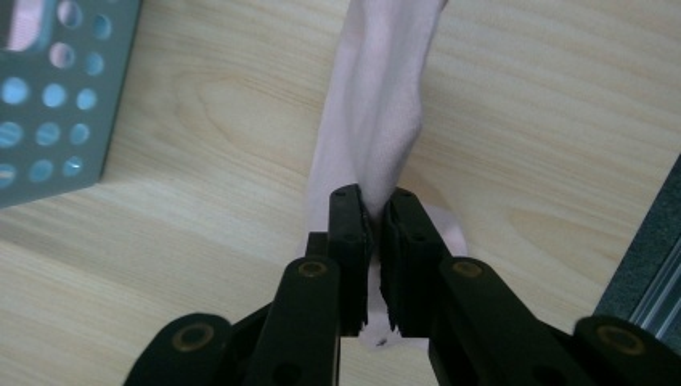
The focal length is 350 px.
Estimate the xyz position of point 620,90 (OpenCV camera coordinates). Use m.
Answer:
(0.121, -0.044, 0.150)

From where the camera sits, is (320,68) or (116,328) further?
(116,328)

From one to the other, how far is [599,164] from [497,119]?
0.050 metres

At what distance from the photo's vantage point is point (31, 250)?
0.184m

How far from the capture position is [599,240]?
16.0 cm

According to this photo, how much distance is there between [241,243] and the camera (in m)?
0.174

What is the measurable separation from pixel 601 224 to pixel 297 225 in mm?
141

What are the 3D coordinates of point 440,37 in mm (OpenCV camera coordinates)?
(44, -68, 152)

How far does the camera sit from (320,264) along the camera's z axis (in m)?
0.074

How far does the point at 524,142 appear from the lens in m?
0.156

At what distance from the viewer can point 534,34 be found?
149 mm

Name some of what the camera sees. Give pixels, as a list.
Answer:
- pale pink sock (378, 103)

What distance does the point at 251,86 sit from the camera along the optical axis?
0.162m

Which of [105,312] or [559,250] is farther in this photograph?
[105,312]

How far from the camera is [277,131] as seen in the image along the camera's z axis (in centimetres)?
16.4

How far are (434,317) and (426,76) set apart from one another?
11.3 centimetres

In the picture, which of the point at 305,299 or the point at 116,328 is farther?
the point at 116,328

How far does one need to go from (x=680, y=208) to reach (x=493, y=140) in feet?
3.024
